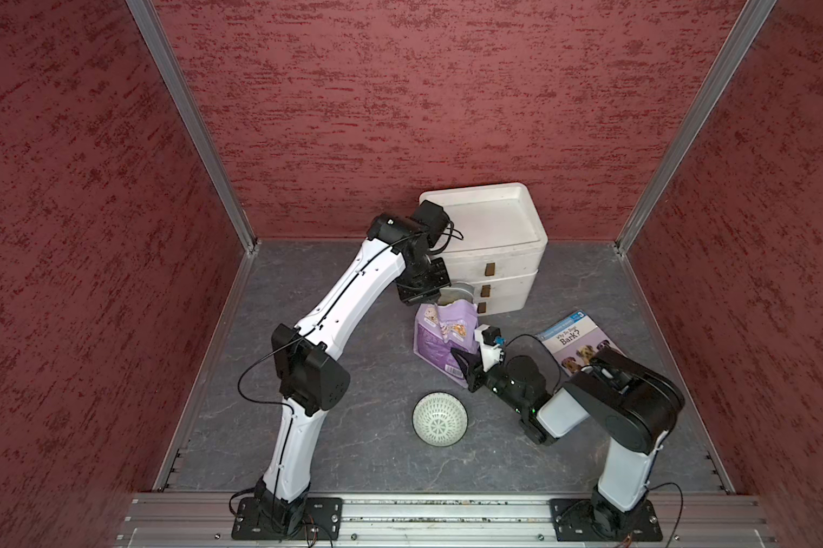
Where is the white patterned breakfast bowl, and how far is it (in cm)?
(439, 419), 87.0 cm
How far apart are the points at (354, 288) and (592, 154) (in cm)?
80.5
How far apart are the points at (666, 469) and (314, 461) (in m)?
0.737
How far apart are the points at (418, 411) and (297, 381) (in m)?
0.361
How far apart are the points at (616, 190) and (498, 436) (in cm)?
75.5
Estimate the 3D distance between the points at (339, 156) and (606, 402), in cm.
84.6
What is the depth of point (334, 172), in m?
1.070
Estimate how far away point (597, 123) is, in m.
0.962
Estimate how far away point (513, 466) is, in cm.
82.2
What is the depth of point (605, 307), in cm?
108.5
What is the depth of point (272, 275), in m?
1.151
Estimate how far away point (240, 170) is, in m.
1.071
